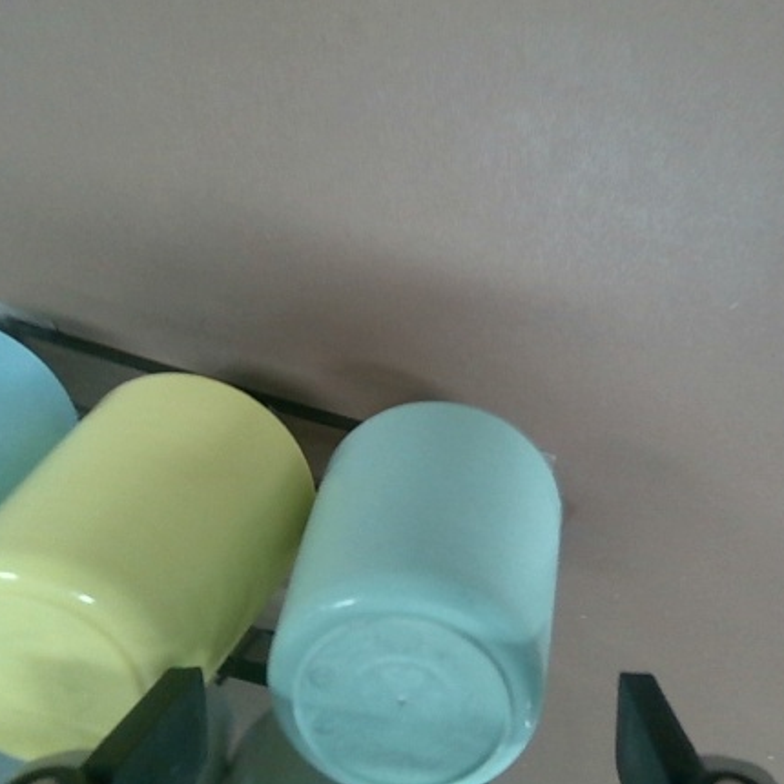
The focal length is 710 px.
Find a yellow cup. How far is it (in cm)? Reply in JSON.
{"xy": [117, 577], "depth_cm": 13.8}
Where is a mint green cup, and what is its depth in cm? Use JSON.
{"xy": [427, 597], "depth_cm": 14.2}
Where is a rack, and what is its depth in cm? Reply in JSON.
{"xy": [312, 416], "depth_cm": 29.2}
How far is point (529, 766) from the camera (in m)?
0.34
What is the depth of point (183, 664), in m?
0.14
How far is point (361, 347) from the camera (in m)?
0.28
